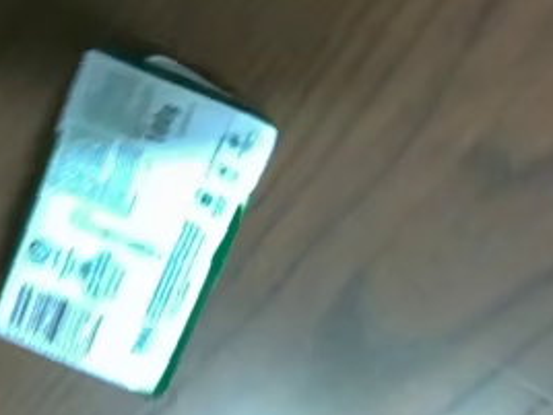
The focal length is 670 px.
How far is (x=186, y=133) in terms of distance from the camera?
18.4cm

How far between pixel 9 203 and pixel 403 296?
0.431 ft

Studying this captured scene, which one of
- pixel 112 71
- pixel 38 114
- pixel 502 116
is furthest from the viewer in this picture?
pixel 502 116

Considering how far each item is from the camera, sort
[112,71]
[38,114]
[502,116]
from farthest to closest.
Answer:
[502,116] > [38,114] > [112,71]

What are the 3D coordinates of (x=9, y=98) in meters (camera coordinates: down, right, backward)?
(-0.035, -0.084, -0.204)

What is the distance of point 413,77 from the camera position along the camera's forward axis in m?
0.22

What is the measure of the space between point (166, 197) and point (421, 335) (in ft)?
0.33

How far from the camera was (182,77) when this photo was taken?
0.19 m

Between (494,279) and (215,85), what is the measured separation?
0.360ft

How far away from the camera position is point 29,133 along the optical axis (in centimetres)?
20.5

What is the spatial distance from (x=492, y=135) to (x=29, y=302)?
0.496 ft

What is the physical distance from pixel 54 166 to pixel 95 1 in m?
0.06

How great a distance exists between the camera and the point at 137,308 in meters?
0.19

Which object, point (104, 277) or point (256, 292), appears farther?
point (256, 292)

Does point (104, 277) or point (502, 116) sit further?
point (502, 116)

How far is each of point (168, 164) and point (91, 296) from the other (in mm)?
43

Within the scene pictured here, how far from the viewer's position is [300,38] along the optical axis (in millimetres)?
215

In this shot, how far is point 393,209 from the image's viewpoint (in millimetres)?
223

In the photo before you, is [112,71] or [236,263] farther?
[236,263]

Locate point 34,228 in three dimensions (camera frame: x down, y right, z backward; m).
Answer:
(0.006, -0.068, -0.182)

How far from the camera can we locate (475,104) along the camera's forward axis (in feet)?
0.73

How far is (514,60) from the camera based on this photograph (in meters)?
0.22

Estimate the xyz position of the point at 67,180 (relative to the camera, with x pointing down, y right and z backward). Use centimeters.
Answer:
(-0.8, -5.8, -18.2)
